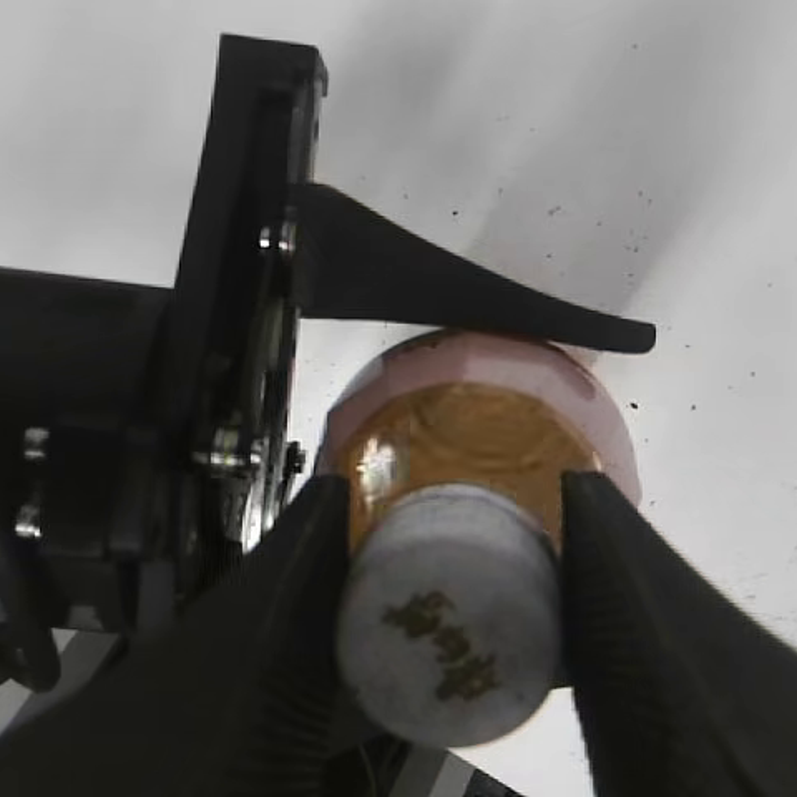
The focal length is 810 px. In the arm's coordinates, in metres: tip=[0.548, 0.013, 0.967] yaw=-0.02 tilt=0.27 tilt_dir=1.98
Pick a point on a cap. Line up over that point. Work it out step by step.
Cap: pixel (449, 616)
Spot straight below the gripper: (459, 539)
Error right in the picture: about 0.001 m
Error up in the picture: about 0.001 m
Picture right, in the arm's axes = (cos(yaw), sin(yaw)) = (cos(-0.02), sin(-0.02)) = (1.000, -0.020)
Picture up, in the arm's axes = (-sin(yaw), cos(yaw)) = (0.020, 1.000)
Move = error right * picture right + error up * picture up = 0.001 * (1.000, -0.020) + 0.001 * (0.020, 1.000) = (0.001, 0.001) m
Goal = tip + move = (0.548, 0.013) + (0.001, 0.001) = (0.549, 0.014) m
Distance to move = sqrt(0.001^2 + 0.001^2) = 0.001 m
Lined up to begin with (within 0.02 m)? 0.001 < 0.02, so yes
